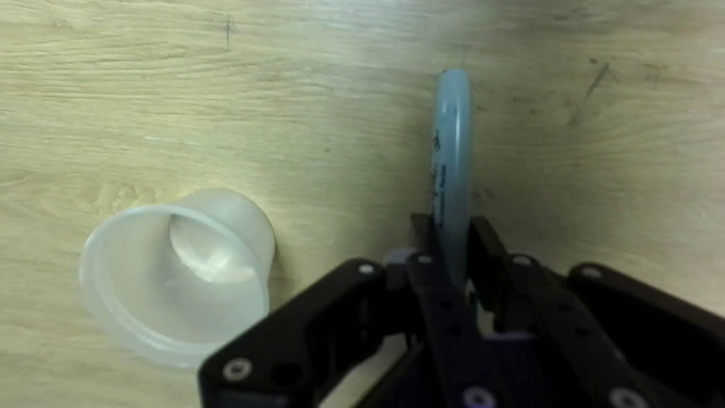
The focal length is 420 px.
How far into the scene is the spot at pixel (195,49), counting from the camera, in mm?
280 mm
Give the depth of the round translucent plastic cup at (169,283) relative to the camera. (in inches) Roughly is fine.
12 in
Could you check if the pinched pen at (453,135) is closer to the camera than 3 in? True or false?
False
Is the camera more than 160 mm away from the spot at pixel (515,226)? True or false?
True
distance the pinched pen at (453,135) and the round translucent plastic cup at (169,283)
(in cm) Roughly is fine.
26 cm
